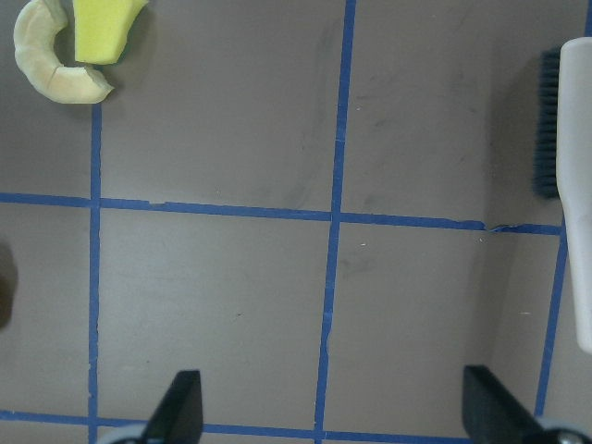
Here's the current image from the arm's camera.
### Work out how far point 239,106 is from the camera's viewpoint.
Roughly 16.7 in from the viewpoint.

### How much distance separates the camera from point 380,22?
Approximately 16.3 in.

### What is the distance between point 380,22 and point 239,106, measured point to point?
6.3 in

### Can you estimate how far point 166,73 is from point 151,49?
The distance is about 1.1 in.

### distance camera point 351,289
Close to 17.6 in.

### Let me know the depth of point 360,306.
Depth: 17.7 in.

